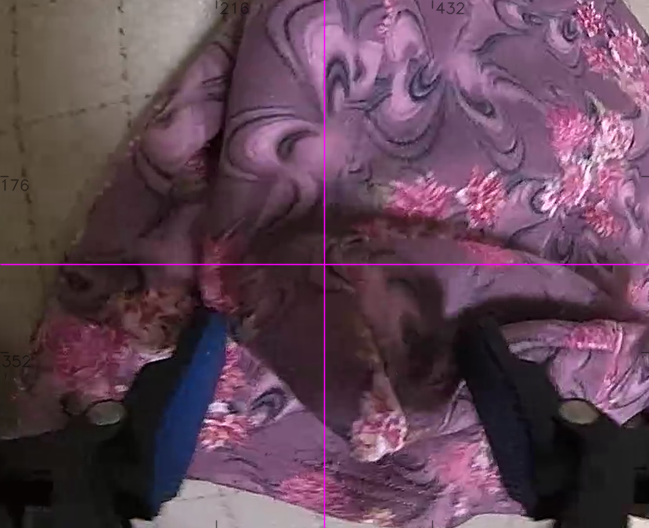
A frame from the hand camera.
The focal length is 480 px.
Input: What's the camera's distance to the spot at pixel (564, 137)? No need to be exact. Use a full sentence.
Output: The camera is separated from the spot at pixel (564, 137) by 18 centimetres.
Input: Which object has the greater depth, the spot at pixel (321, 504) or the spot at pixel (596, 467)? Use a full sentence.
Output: Seen from the camera, of the spot at pixel (321, 504) and the spot at pixel (596, 467) the further one is the spot at pixel (321, 504).
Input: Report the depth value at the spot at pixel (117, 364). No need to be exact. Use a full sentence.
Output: From where the picture was taken, the spot at pixel (117, 364) is about 12 centimetres away.
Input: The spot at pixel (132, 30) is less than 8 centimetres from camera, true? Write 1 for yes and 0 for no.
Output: 0
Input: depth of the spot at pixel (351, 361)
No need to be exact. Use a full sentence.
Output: The picture puts the spot at pixel (351, 361) at a depth of 11 centimetres.
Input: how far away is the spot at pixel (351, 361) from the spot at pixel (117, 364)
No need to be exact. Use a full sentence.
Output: distance from the spot at pixel (117, 364) to the spot at pixel (351, 361) is roughly 6 centimetres
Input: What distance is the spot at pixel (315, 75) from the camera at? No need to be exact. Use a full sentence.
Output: The spot at pixel (315, 75) has a depth from the camera of 13 centimetres.
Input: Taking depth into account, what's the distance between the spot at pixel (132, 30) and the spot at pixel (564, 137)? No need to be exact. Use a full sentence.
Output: distance from the spot at pixel (132, 30) to the spot at pixel (564, 137) is roughly 17 centimetres
